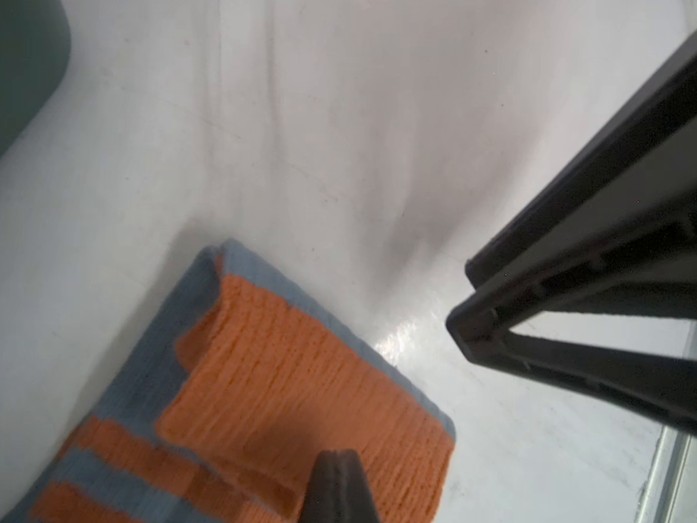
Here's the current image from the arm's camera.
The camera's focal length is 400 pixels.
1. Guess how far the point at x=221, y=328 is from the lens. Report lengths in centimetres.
9.7 centimetres
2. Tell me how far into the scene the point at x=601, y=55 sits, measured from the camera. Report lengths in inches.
7.7 inches
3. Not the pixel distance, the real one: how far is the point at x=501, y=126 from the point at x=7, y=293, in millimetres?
181 millimetres
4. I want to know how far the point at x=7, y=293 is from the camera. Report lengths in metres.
0.106 metres
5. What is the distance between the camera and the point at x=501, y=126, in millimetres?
169 millimetres
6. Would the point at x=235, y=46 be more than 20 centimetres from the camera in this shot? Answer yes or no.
No
